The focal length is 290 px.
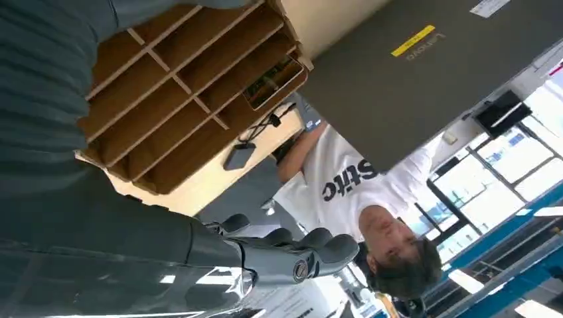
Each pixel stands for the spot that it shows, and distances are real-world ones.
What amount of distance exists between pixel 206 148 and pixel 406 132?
24.2 cm

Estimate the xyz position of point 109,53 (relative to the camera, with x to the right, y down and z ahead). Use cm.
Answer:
(-12.7, -7.9, 21.0)

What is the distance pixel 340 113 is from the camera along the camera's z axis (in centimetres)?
41.5

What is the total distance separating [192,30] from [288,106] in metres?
0.349

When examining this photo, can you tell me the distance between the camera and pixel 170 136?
26.8 cm

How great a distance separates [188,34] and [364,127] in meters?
0.252

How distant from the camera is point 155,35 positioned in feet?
0.666

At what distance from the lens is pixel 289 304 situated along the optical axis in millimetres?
5730

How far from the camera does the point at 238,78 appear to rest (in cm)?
26.2

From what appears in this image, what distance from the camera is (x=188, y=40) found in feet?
0.738

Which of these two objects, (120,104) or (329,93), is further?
(329,93)

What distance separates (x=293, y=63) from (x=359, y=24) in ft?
1.088

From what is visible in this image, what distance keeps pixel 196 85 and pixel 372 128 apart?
0.237m

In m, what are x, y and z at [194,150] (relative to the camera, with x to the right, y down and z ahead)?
(-0.088, -0.011, 0.291)

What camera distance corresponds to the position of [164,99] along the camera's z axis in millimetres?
250

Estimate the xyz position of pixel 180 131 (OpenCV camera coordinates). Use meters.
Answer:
(-0.094, -0.028, 0.266)

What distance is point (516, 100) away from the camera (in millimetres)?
2482

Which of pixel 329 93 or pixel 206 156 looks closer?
pixel 206 156

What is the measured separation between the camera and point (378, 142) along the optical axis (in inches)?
14.48

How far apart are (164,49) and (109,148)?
10.0cm
